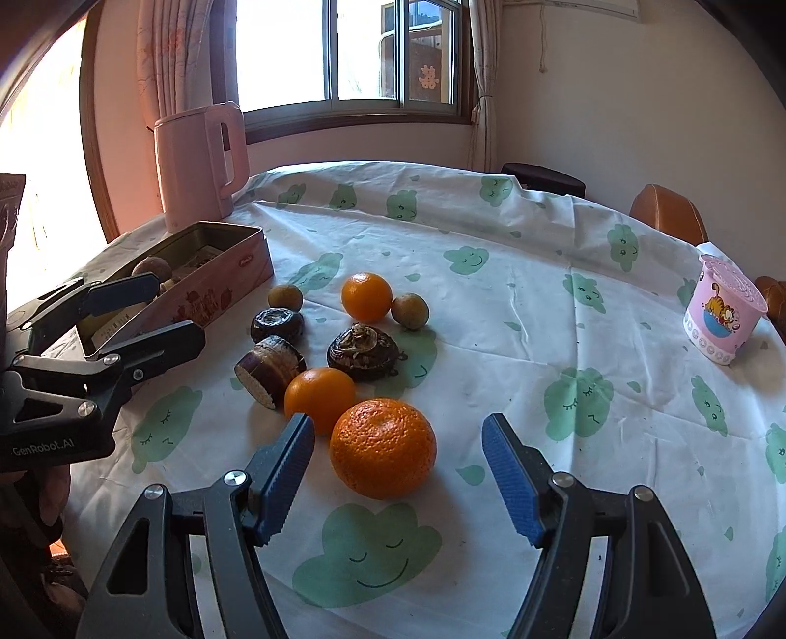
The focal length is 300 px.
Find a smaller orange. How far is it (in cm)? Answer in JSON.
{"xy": [367, 296], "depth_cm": 20.5}
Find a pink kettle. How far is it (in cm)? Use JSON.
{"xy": [195, 185], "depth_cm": 36.5}
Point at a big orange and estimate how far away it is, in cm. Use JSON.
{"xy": [383, 442], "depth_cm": 11.3}
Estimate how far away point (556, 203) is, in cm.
31.3
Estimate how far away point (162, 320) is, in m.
0.178
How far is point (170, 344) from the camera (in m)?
0.103
